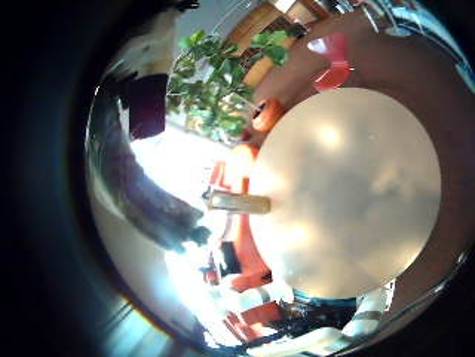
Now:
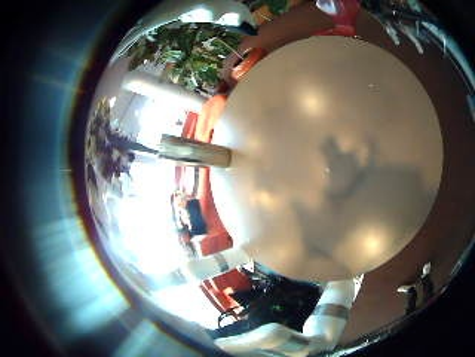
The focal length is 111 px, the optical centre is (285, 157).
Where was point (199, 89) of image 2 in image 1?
[223, 139]
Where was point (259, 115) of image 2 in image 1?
[288, 167]
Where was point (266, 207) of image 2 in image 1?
[305, 242]
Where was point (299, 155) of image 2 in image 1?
[327, 197]
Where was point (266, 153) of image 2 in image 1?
[300, 199]
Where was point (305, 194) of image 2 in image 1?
[336, 226]
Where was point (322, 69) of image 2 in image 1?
[331, 123]
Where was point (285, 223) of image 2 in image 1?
[323, 252]
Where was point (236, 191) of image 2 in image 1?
[277, 231]
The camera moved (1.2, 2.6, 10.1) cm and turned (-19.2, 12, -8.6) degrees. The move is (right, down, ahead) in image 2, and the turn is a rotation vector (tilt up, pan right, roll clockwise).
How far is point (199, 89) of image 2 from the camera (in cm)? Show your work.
Match in image 1: (223, 139)
Lens distortion: too large to triangulate
Estimated depth ~ 259.7 cm
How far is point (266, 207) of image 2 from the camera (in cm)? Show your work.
Match in image 1: (305, 242)
Lens distortion: too large to triangulate
Estimated depth ~ 30.5 cm
